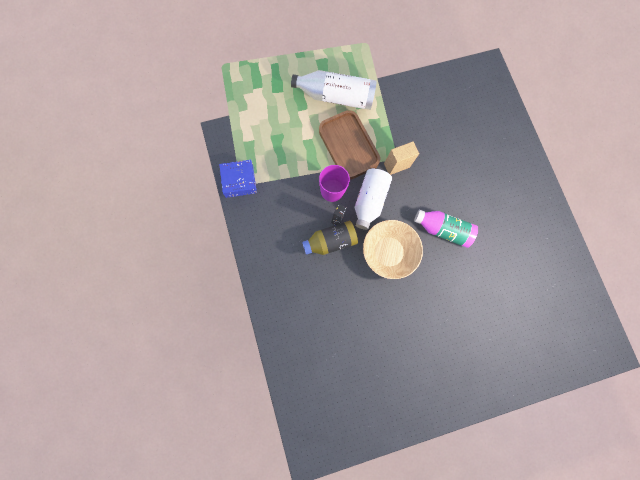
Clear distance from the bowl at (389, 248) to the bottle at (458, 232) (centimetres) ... 2.4 centimeters
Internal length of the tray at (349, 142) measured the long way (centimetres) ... 14.8 centimeters
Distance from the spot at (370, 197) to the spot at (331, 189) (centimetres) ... 10.6 centimeters
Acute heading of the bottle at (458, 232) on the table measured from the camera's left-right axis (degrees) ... 22 degrees
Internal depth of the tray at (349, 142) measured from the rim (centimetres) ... 1.2 centimeters
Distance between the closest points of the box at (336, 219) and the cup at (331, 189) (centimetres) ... 2.5 centimeters
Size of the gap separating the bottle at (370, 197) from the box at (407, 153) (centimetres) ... 2.2 centimeters
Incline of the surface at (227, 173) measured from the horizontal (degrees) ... 0 degrees
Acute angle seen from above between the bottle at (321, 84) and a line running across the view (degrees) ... 10 degrees
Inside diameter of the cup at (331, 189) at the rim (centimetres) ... 6.3 centimeters
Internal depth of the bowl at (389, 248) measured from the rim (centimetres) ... 3.8 centimeters
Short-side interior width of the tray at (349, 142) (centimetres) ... 9.0 centimeters
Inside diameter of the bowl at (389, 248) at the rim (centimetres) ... 13.0 centimeters
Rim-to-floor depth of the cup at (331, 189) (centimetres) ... 7.3 centimeters
